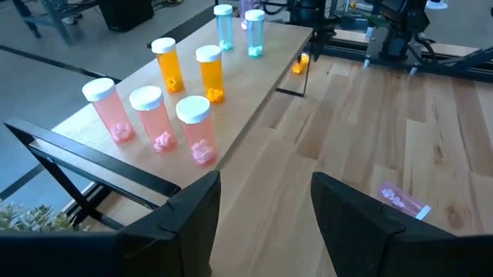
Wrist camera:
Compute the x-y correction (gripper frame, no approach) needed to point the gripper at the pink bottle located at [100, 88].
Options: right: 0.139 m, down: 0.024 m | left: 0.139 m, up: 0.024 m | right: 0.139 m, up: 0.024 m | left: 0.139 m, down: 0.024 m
left: 0.139 m, up: 0.024 m
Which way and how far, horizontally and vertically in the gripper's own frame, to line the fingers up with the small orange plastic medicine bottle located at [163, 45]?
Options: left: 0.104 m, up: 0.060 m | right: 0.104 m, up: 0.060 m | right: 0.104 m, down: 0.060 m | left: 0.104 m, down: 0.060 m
left: 0.104 m, up: 0.060 m
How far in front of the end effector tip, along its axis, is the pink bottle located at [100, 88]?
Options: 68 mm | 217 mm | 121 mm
121 mm
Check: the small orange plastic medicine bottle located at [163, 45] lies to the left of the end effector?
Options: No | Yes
Yes
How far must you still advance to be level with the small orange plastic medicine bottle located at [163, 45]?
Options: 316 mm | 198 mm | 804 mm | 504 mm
198 mm
